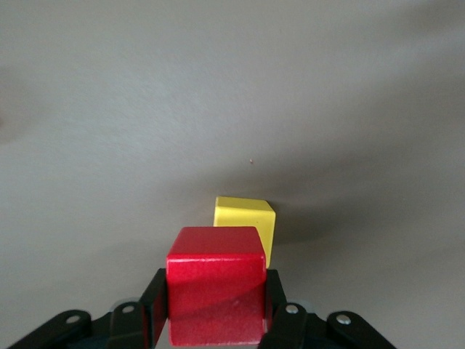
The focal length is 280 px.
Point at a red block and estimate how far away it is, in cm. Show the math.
Location: (216, 284)
Edge pixels: (167, 287), (264, 285)
Span in the image = sqrt((264 - 167)^2 + (287 - 285)^2) = 97 px
Actual span: about 4.9 cm
Depth = focal length * actual span / span in the image = 280 * 4.9 / 97 = 14.1 cm
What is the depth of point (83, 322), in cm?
10.4
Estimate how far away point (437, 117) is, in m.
0.28
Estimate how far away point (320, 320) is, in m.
0.11
